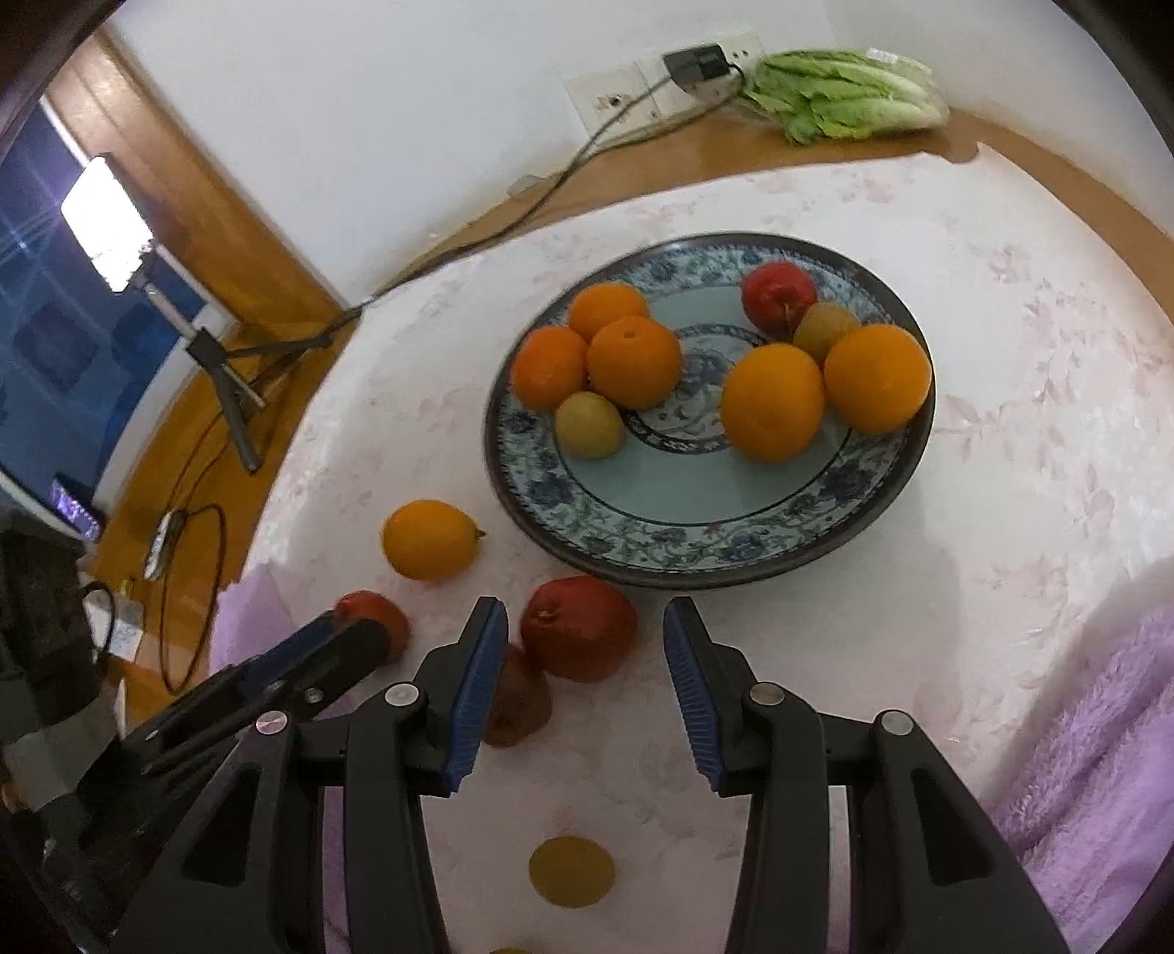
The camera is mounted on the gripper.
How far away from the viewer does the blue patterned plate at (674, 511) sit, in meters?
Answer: about 0.147 m
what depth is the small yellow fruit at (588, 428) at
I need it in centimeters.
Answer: about 15.7 cm
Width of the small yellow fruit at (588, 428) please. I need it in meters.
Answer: about 0.024 m
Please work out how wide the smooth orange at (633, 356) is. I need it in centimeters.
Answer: about 3.4 cm
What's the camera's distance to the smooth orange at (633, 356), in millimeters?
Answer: about 150 mm
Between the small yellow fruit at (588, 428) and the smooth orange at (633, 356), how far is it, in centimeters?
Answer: about 3.0 cm
